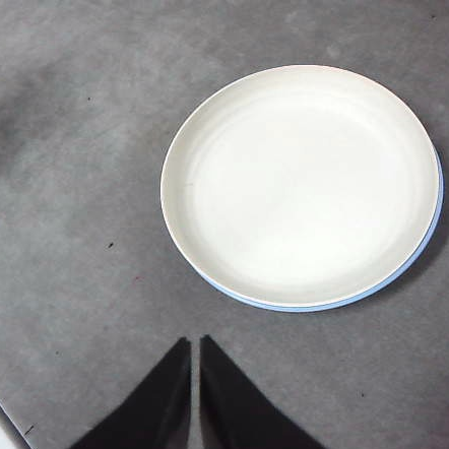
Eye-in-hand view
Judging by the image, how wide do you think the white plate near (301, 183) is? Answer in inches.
Around 8.1in.
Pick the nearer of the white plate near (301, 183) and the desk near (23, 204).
The white plate.
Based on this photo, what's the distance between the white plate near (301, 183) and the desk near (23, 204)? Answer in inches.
Around 10.4in.
